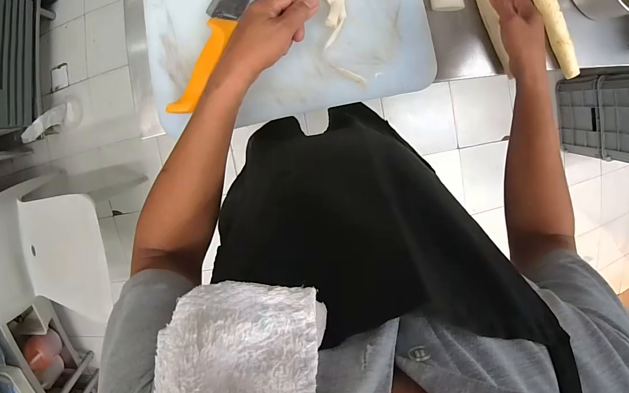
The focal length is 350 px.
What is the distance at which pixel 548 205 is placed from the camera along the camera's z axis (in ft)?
1.088

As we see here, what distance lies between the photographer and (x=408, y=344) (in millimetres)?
183

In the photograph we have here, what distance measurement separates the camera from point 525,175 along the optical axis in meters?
0.345

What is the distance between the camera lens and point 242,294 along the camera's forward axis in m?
0.173

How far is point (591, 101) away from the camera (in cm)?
105.7

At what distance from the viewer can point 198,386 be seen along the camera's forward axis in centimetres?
12.9

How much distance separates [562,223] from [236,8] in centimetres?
48.5

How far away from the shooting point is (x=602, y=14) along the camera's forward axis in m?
0.440

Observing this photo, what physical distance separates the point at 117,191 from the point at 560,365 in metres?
1.489

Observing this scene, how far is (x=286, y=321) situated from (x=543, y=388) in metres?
0.155

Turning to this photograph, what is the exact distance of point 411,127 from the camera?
1.340m

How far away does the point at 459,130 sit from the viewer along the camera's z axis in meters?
1.289

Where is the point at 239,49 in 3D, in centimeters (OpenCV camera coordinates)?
(-7.9, -15.0, 33.2)

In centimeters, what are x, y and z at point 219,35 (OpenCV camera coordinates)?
(-12.4, -20.1, 39.8)

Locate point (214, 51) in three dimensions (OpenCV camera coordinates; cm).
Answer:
(-12.8, -17.8, 39.9)
